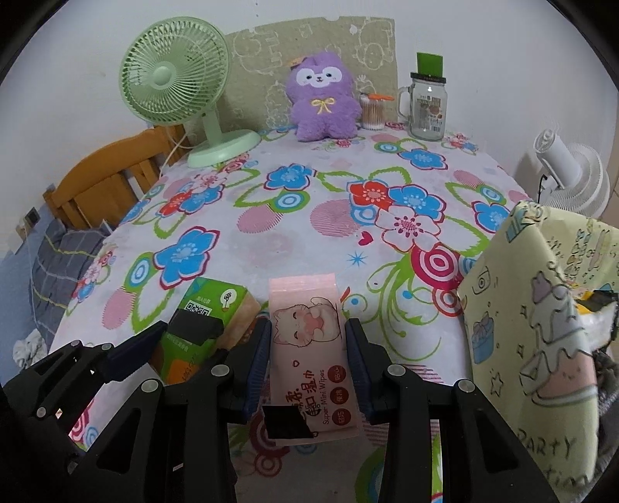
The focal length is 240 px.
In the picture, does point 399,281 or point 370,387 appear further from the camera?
point 399,281

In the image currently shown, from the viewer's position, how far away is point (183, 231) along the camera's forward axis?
0.28m

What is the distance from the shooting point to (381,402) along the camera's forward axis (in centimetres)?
6.6

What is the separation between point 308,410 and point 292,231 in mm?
179

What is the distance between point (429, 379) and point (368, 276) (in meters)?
0.10

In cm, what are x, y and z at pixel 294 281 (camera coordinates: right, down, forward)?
(-0.8, 0.9, 13.9)

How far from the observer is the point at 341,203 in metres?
0.26

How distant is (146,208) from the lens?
349 millimetres

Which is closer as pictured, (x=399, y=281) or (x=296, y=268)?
(x=399, y=281)

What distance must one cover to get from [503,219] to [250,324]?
30.0cm

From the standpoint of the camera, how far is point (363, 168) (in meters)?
0.32

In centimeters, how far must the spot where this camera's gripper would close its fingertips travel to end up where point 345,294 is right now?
6.4

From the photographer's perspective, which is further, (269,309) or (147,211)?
(147,211)

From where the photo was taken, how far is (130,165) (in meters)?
0.55

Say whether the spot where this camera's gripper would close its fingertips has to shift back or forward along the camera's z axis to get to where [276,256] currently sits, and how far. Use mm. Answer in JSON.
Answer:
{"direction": "forward", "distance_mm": 92}

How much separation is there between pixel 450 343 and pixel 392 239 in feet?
0.37

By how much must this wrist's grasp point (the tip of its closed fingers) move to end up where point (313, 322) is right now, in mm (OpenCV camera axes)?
(2, -7, -9)

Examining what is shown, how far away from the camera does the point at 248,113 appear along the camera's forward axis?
0.50 m

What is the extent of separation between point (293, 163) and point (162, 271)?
0.829 feet

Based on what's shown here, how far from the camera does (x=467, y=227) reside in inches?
8.43

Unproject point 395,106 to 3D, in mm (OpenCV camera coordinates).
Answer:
(211, -383, 452)

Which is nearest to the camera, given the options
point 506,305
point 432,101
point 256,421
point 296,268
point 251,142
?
point 506,305

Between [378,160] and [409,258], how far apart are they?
20.7 cm

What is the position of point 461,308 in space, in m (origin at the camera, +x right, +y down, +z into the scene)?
(0.121, 0.034, 0.158)

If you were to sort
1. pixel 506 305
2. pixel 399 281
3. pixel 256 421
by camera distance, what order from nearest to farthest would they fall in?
pixel 506 305 → pixel 256 421 → pixel 399 281

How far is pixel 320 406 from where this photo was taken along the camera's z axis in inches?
3.79

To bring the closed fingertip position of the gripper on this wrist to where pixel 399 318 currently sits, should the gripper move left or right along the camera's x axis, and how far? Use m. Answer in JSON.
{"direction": "right", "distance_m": 0.066}
